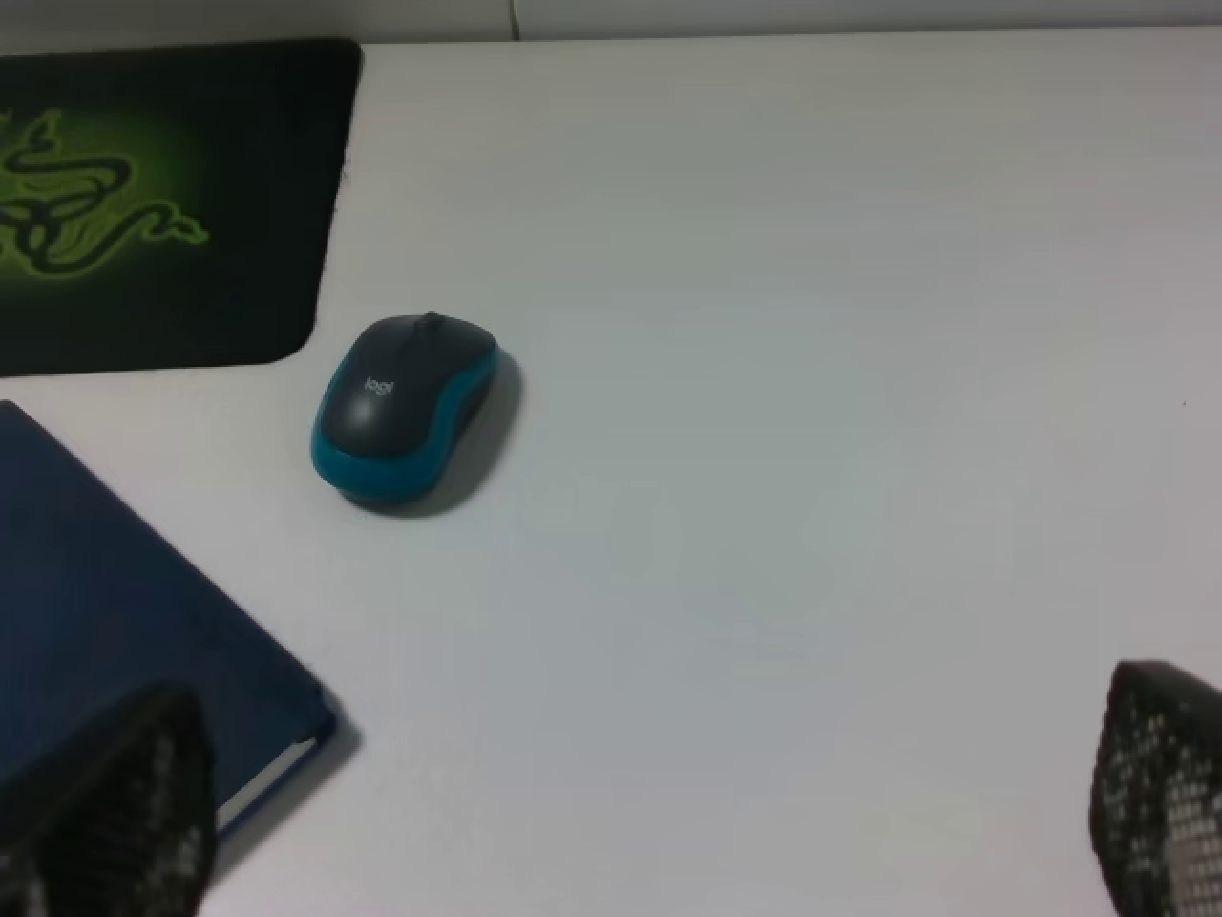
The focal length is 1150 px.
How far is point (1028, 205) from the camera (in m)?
0.521
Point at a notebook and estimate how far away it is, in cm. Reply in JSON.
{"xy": [115, 595], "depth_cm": 42.0}
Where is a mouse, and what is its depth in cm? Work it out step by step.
Pixel: (405, 405)
Opposite edges: (347, 498), (448, 318)
Apparent span = sqrt((448 - 347)^2 + (498 - 318)^2) = 206 px
Physical span ≈ 8.3 cm
Distance = focal length * physical span / apparent span = 1150 * 8.3 / 206 = 46.3 cm
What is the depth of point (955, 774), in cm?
36.9
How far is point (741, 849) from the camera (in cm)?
36.0
